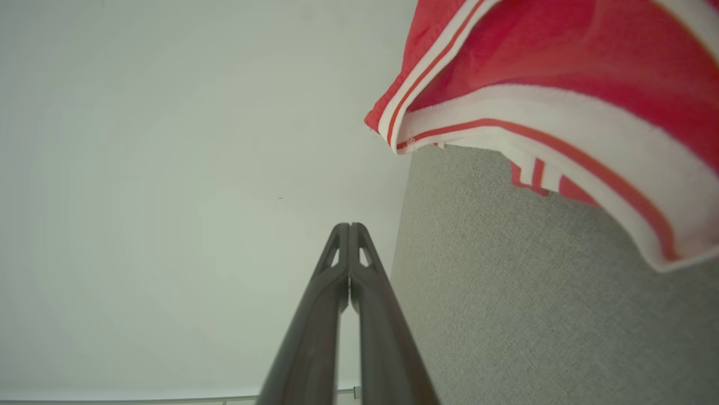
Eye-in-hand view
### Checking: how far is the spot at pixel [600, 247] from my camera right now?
4.8 inches

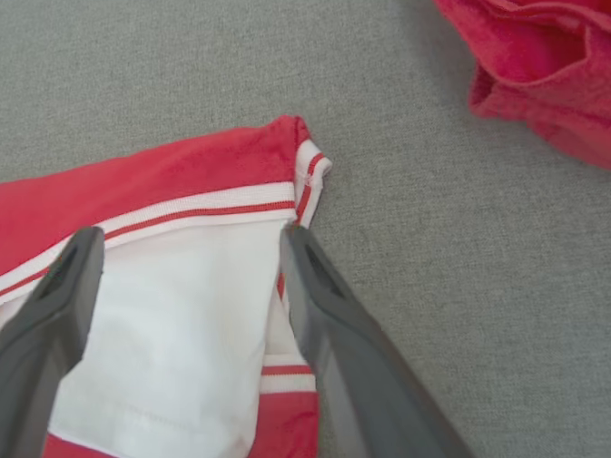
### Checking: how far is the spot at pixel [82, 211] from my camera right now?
7.8 inches

